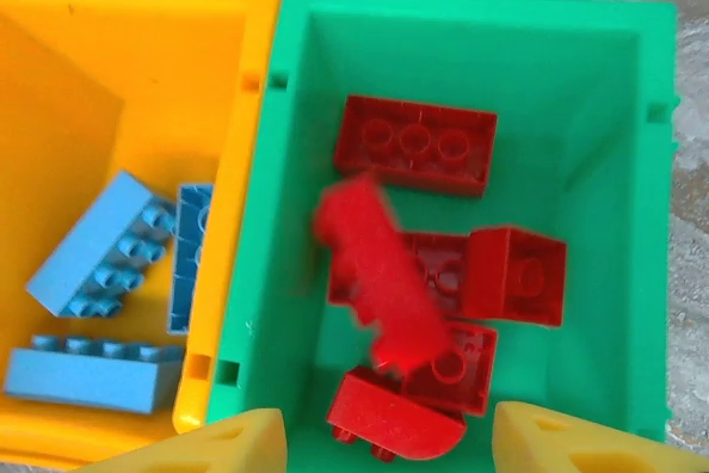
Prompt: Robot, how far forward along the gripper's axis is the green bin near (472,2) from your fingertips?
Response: 91 millimetres

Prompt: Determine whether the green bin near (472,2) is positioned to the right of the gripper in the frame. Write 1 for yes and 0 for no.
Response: 1

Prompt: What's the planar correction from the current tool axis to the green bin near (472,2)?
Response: 26 millimetres right / 80 millimetres up

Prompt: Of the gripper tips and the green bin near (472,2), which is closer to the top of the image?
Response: the green bin near (472,2)

